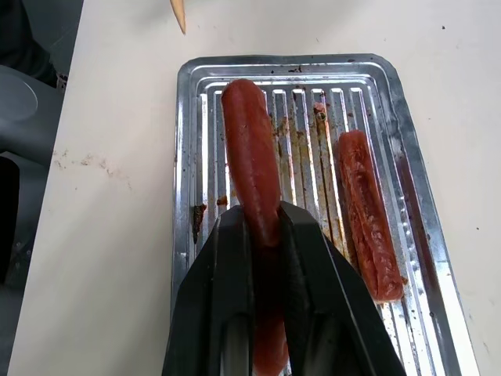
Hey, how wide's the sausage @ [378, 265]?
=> approx. 0.7 inches
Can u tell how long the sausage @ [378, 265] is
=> approx. 3.7 inches
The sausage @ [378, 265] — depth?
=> approx. 6.1 inches
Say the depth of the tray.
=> approx. 8.1 inches
